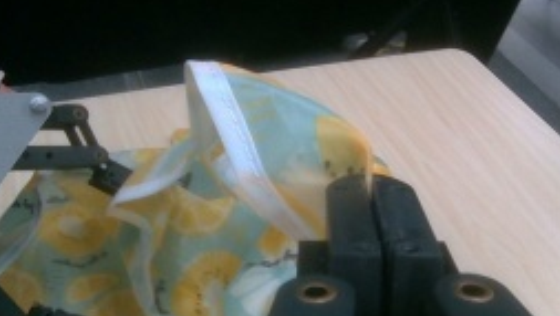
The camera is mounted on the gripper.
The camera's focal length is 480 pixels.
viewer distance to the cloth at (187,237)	284 mm
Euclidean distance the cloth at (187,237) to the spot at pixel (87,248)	71 mm
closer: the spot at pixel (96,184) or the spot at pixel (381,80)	The spot at pixel (96,184)
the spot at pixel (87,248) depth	308 mm
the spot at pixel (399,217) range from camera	88 mm
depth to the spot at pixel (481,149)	448 mm
